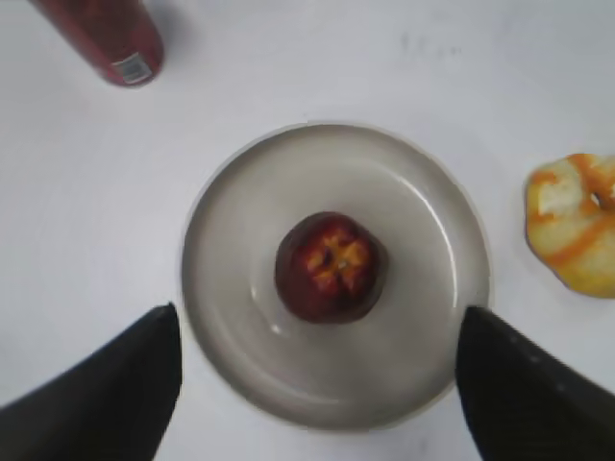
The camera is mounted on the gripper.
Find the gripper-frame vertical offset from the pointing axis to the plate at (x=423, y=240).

Down: 6.7 cm.

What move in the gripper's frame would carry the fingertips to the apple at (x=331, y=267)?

Right: 1.0 cm / down: 5.2 cm / forward: 14.0 cm.

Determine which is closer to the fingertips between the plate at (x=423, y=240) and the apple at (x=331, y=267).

The apple.

